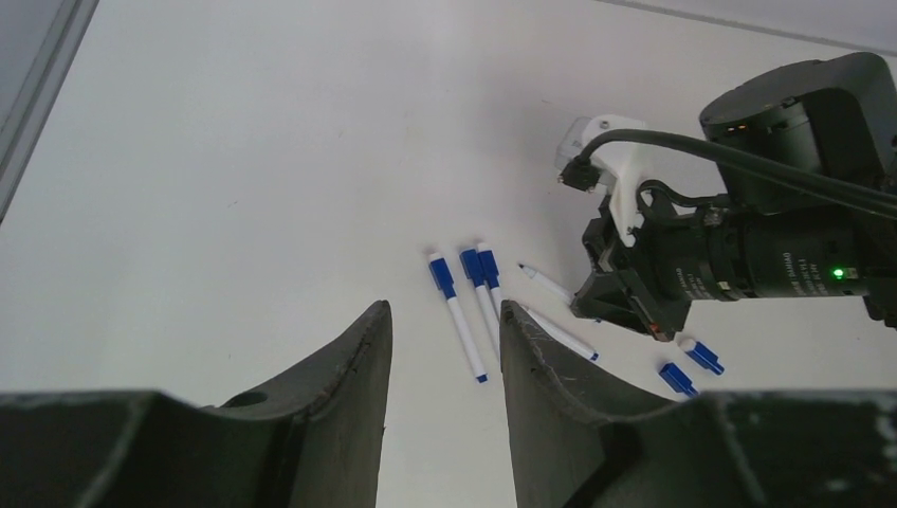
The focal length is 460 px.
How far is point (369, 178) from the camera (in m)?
0.414
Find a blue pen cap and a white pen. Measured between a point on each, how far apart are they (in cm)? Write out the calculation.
Blue pen cap: pixel (472, 265), depth ≈ 39.1 cm
White pen: pixel (443, 279), depth ≈ 38.1 cm
Difference in the image plane ≈ 2.7 cm
Depth difference = 39.1 - 38.1 = 1.0 cm
Total distance = √(difference in the image plane² + depth difference²) = √(2.7² + 1.0²) = 2.9 cm
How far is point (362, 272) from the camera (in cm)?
38.0
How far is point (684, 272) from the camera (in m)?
0.278
